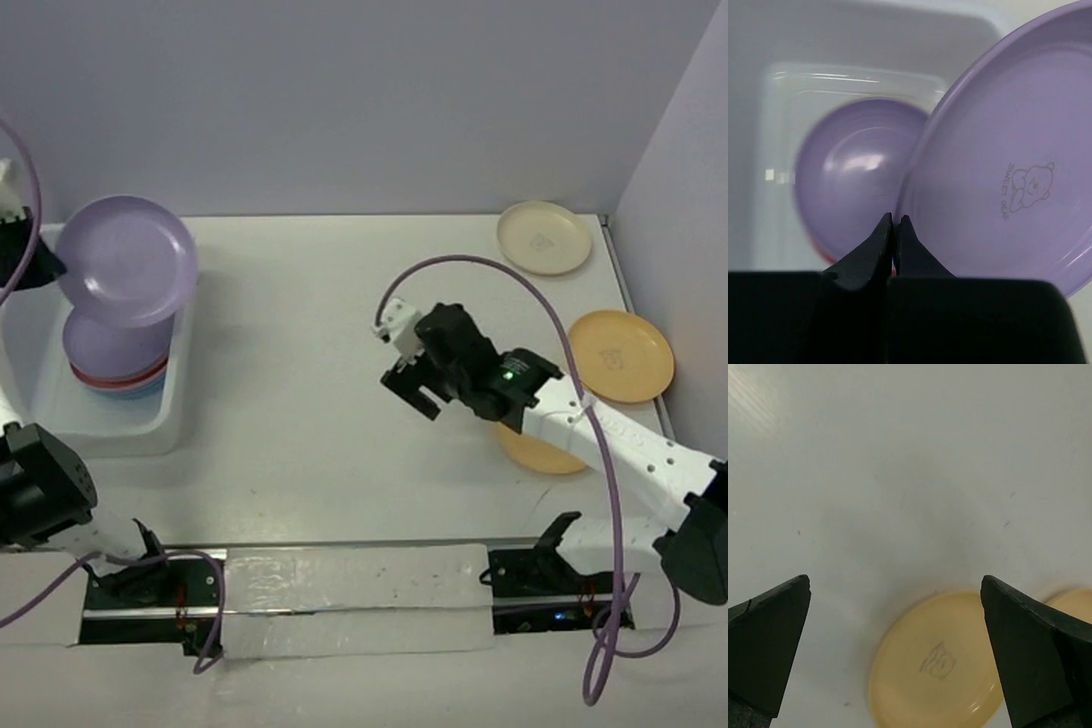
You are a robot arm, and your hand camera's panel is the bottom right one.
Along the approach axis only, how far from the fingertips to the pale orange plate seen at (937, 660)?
43 mm.
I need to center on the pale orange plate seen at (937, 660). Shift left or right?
Right.
